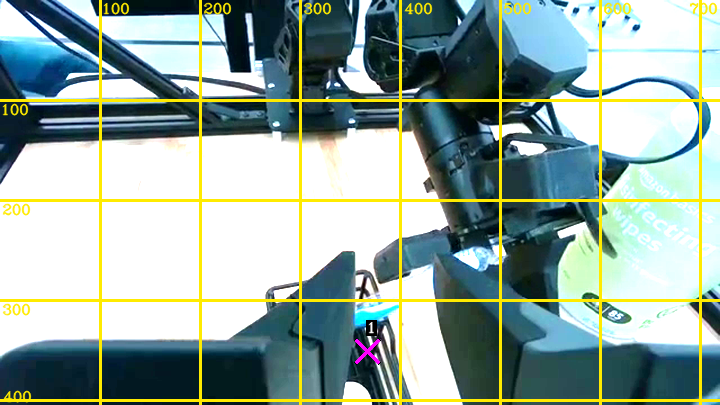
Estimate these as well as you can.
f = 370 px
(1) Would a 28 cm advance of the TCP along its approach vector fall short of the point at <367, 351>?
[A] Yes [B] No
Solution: B
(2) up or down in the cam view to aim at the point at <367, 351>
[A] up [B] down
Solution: B
